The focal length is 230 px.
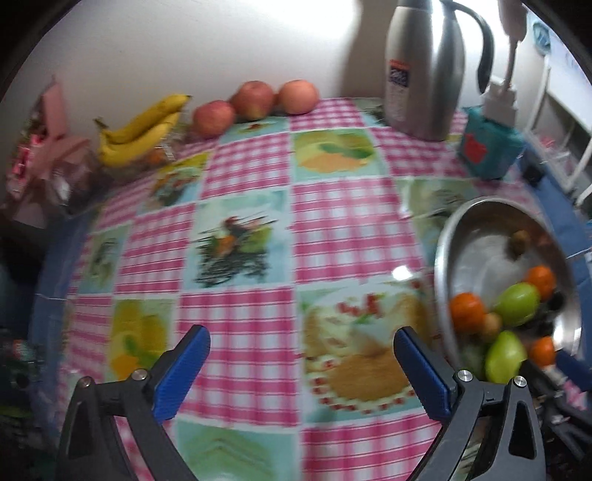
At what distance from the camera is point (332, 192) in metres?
0.245

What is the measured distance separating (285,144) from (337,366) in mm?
289

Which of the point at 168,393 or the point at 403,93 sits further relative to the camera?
the point at 403,93

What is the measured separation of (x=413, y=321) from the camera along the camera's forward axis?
173mm

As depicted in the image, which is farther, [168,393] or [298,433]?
[298,433]

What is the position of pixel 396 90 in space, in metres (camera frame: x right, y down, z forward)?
(0.138, -0.245, 0.236)

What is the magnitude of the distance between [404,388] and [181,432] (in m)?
0.206

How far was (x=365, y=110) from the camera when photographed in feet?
1.091

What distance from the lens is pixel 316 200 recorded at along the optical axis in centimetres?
24.3

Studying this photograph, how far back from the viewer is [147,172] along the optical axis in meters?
0.339

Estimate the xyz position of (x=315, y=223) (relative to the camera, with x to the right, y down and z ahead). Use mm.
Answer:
(15, -38, 229)

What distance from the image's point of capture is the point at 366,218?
0.224m

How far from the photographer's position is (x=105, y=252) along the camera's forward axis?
0.871ft

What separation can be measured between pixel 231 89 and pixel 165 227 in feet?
0.992

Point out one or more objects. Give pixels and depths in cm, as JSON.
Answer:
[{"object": "tray", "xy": [444, 259], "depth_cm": 16.0}]

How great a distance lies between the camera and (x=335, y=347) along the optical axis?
0.572 ft

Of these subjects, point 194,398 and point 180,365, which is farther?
point 194,398

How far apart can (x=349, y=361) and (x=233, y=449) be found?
0.427 ft
